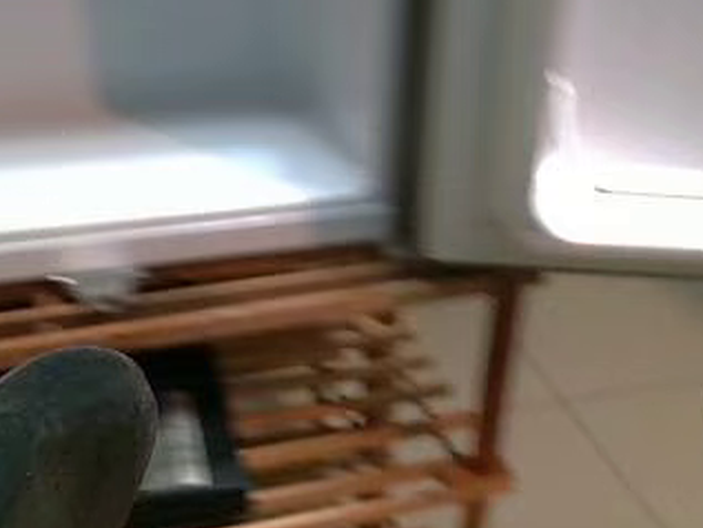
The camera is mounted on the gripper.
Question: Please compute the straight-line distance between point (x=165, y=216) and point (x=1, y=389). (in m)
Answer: 0.47 m.

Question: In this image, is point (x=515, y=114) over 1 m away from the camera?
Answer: No.

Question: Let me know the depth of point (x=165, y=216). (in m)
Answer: 0.54 m.

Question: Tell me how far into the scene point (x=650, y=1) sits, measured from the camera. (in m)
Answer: 0.45 m.

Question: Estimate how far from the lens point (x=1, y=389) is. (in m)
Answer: 0.08 m.

